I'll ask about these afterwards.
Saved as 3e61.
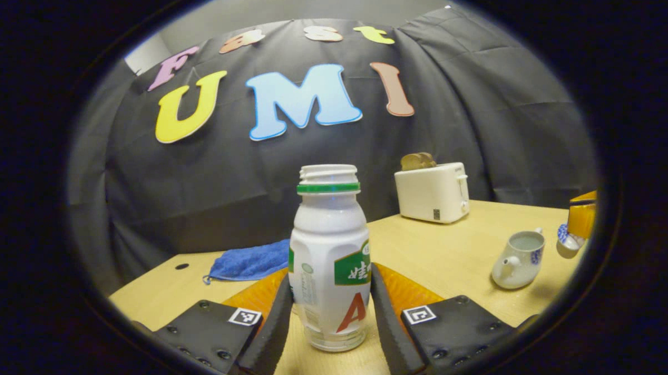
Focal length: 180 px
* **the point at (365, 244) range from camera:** 101 mm
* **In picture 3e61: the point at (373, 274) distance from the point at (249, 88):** 674 mm
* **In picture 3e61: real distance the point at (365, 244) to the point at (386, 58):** 913 mm
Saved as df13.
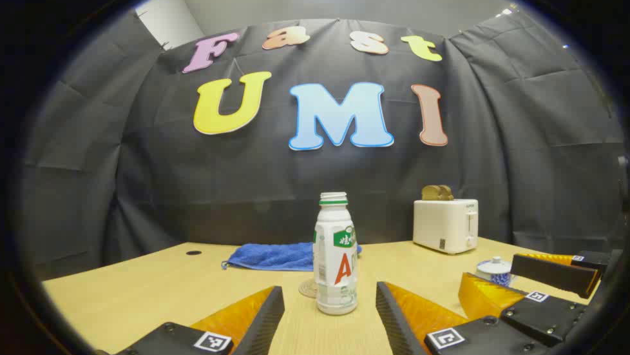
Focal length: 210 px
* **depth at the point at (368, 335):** 189 mm
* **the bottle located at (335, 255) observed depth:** 252 mm
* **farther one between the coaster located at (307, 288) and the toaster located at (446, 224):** The toaster
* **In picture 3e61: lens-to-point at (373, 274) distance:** 118 mm
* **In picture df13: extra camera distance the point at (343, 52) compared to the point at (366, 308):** 508 mm
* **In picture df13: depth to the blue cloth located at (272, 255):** 502 mm
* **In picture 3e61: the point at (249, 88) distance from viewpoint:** 485 mm
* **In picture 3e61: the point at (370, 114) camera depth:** 581 mm
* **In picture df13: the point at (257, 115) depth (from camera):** 721 mm
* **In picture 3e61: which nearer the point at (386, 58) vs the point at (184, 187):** The point at (184, 187)
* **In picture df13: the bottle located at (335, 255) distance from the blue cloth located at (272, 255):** 309 mm
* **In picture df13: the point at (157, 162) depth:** 699 mm
